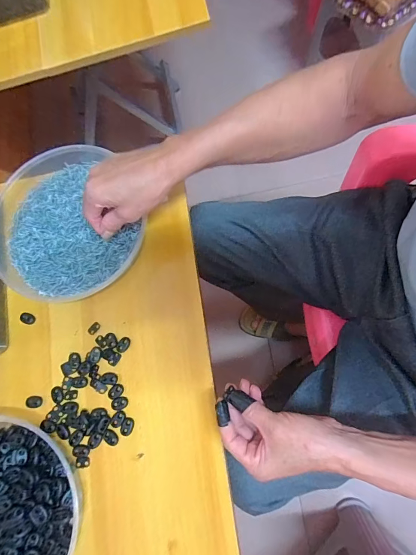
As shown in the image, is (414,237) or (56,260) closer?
(414,237)

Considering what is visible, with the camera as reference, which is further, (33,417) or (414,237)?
(33,417)

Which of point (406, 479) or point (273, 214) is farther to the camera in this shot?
point (273, 214)

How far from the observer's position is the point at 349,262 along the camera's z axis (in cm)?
50.7

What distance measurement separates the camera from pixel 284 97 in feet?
1.197

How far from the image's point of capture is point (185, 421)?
0.411 metres

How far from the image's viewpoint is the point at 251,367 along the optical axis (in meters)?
0.874

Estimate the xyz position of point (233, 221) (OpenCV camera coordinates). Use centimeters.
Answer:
(4.3, -8.8, 53.3)

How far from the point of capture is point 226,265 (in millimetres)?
557

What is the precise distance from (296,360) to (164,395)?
453mm

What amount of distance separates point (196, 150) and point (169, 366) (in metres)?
0.269

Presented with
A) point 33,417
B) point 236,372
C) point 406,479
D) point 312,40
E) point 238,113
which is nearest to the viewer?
point 406,479

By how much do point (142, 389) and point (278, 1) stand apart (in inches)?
56.23

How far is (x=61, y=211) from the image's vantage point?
0.506 m

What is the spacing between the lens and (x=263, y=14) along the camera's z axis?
3.917 feet

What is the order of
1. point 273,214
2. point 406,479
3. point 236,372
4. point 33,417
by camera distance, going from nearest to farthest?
point 406,479 → point 33,417 → point 273,214 → point 236,372

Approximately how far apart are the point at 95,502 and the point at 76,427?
0.093m

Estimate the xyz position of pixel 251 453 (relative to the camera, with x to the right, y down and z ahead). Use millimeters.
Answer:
(46, 182, 325)

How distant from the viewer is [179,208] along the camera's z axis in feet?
1.648

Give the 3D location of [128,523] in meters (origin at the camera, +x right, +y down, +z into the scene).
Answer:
(-0.095, 0.299, 0.386)

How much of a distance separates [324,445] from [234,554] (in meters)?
0.180

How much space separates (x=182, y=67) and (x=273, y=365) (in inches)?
40.59

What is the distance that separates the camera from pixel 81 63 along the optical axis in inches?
24.60
